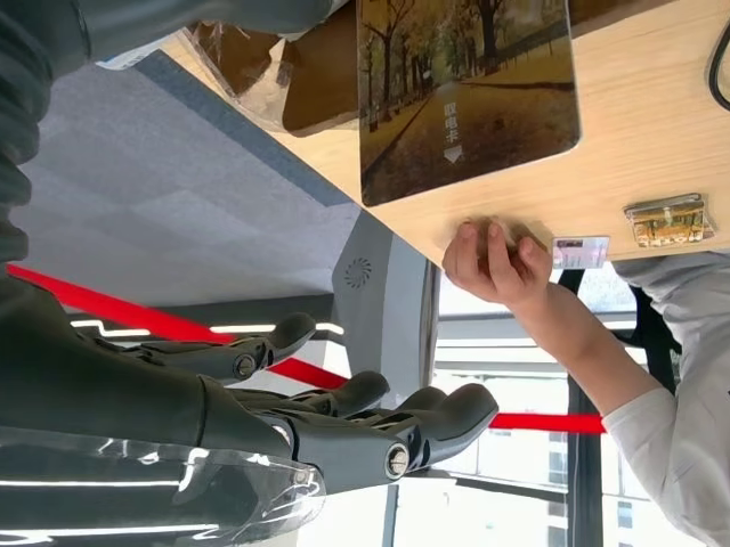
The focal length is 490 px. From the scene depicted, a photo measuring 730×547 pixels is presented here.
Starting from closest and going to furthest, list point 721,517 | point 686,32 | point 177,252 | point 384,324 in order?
point 686,32, point 721,517, point 384,324, point 177,252

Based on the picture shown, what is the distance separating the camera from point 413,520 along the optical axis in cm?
346.5

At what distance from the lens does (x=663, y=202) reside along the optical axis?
1.367ft

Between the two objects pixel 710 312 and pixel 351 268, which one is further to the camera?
pixel 351 268

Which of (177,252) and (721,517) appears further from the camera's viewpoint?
(177,252)

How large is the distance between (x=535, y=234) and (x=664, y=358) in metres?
0.753

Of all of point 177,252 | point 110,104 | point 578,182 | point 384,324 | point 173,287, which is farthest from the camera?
point 173,287

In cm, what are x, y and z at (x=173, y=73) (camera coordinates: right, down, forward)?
(-57.1, -59.9, 146.4)

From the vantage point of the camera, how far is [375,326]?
1.289 m

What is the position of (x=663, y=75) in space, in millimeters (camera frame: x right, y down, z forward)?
(178, -118, 293)

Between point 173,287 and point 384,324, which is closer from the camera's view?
point 384,324

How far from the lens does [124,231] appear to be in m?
2.756

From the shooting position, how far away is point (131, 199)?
233.2 centimetres

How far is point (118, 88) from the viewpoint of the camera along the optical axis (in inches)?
61.16

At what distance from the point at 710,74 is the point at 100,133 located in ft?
6.507

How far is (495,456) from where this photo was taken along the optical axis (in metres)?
3.315

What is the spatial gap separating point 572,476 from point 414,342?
2.148m

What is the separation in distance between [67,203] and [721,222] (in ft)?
8.989

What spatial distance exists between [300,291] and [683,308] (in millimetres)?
2747

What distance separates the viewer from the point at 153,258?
312.3cm

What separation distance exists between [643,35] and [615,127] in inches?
3.11

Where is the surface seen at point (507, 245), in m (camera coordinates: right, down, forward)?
(0.153, -0.030, 0.533)

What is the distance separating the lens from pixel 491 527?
3.158 metres
